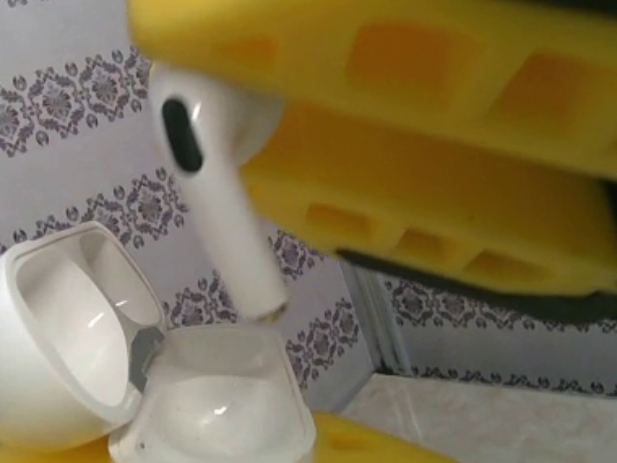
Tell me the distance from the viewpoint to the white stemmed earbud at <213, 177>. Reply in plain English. 60 millimeters or so.
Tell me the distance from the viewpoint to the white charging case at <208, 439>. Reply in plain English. 65 millimeters or so.
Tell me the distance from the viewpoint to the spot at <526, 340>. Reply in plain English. 820 millimeters or so.
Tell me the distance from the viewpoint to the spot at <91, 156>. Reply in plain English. 623 millimeters or so.
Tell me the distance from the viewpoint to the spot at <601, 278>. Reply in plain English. 84 millimeters or so.
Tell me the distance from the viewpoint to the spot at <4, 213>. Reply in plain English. 550 millimeters or so.
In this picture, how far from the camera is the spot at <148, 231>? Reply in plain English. Close to 671 millimeters.
